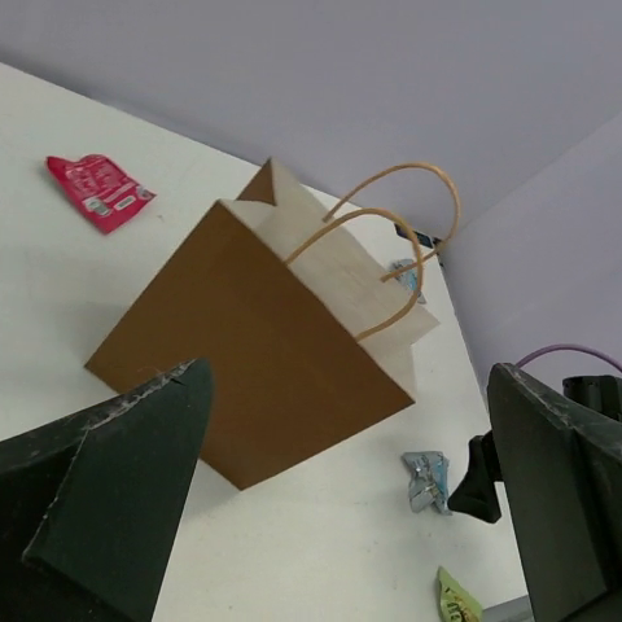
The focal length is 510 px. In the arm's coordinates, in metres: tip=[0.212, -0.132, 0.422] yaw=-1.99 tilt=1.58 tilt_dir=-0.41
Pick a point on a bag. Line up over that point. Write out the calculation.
Bag: at (299, 385)
Going straight down, the gripper lands at: (11, 596)
Error right in the image ≈ 0.116 m
Error up in the image ≈ 0.146 m
Image right, in the arm's axes = (cos(yaw), sin(yaw)) = (cos(-1.99), sin(-1.99)) = (-0.407, -0.913)
Image up, in the arm's axes = (-sin(yaw), cos(yaw)) = (0.913, -0.407)
Move = error right · image right + error up · image up = 0.116 · (-0.407, -0.913) + 0.146 · (0.913, -0.407) = (0.086, -0.165) m
Target = tip + move = (0.212, -0.132) + (0.086, -0.165) = (0.298, -0.297) m
Distance to move = √(0.086² + (-0.165)²) = 0.186 m
Lined up before moving (within 0.02 m)? 0.186 ≥ 0.02, so no
